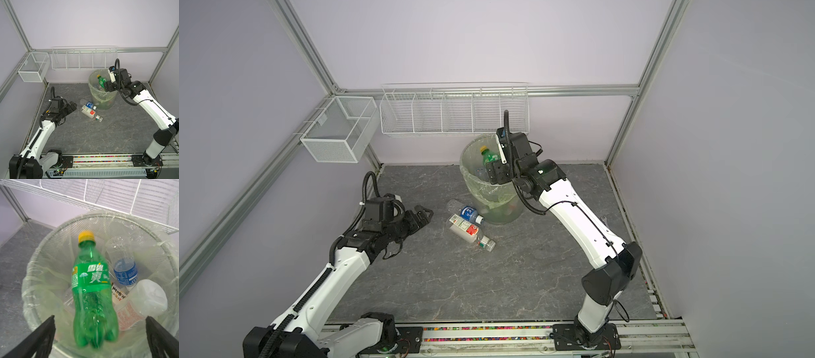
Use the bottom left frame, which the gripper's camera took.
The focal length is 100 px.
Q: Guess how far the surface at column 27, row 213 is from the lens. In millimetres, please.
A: Maybe 636 mm.
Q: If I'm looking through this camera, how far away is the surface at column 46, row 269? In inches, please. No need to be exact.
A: Estimated at 8 in.
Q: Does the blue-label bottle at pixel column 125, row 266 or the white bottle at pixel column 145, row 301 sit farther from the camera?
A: That would be the blue-label bottle.
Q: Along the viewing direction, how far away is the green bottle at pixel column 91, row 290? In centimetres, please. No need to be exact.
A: 14 cm, roughly.
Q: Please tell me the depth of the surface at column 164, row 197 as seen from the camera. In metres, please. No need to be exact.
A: About 0.28 m from the camera.
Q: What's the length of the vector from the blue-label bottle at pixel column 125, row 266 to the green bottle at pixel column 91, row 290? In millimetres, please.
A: Straight line: 146 mm.
